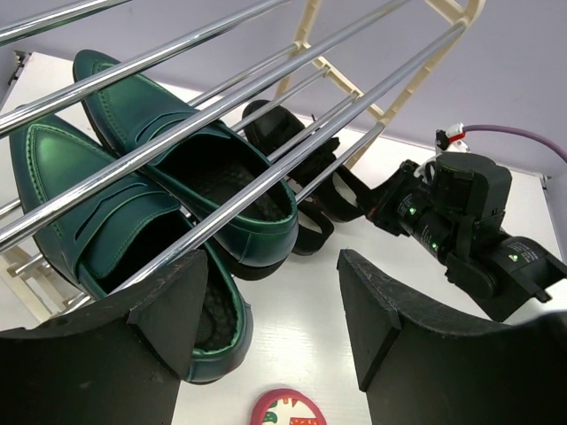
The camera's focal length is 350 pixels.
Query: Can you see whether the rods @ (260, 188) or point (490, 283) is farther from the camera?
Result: point (490, 283)
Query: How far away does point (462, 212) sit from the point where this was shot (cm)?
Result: 35.9 cm
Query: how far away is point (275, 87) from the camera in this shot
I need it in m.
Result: 0.645 m
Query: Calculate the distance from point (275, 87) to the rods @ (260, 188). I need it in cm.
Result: 48.7 cm
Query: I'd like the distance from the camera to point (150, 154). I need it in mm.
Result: 201 mm
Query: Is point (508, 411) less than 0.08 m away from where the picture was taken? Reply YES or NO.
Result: YES
